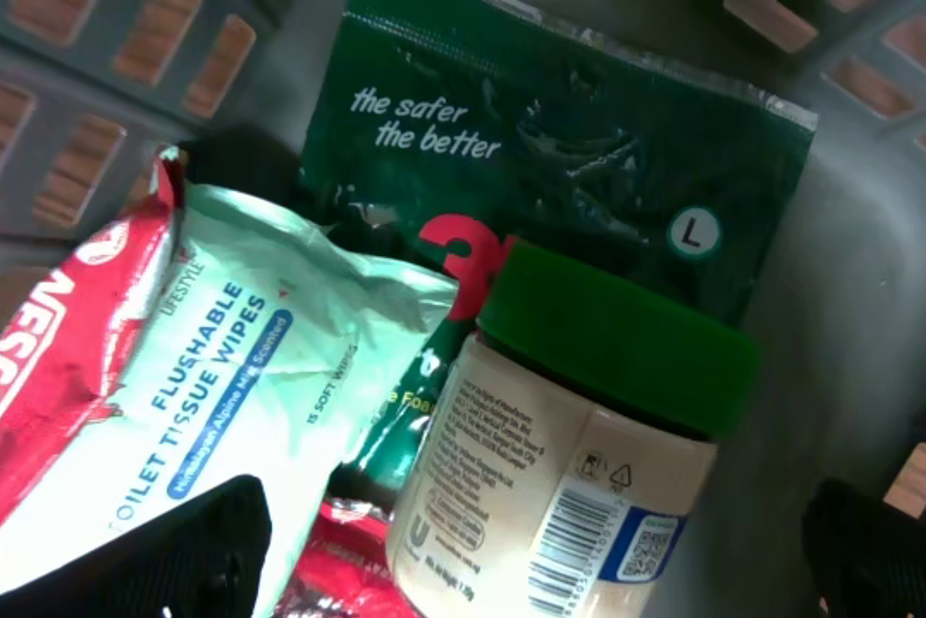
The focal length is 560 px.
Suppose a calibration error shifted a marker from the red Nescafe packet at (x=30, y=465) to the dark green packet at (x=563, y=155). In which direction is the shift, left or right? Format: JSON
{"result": "right"}
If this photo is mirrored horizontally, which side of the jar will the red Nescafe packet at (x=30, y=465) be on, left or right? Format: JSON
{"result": "right"}
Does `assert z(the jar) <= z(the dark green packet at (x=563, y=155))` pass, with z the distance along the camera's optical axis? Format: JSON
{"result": "yes"}
